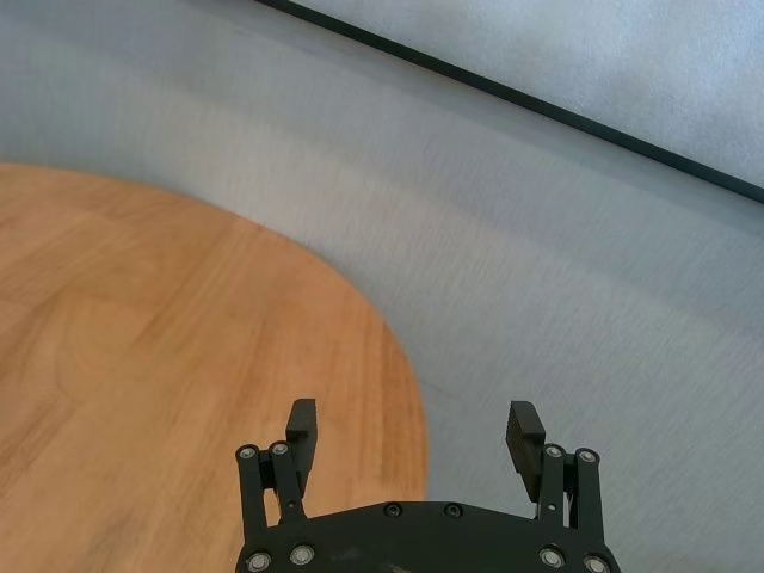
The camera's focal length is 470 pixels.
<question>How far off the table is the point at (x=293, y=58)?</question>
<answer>About 19.9 centimetres.</answer>
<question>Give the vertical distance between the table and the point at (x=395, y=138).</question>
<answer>About 16.1 centimetres.</answer>
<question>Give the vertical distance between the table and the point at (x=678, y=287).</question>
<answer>About 13.0 centimetres.</answer>
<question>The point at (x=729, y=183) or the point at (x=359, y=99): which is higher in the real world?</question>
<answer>The point at (x=729, y=183).</answer>
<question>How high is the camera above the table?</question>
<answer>About 25.3 centimetres.</answer>
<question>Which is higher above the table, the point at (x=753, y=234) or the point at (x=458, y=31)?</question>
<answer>The point at (x=458, y=31).</answer>
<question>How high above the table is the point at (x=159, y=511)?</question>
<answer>About 0.0 centimetres.</answer>
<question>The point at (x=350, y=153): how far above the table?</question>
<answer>About 12.7 centimetres.</answer>
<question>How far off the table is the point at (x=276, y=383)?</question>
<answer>About 0.0 centimetres.</answer>
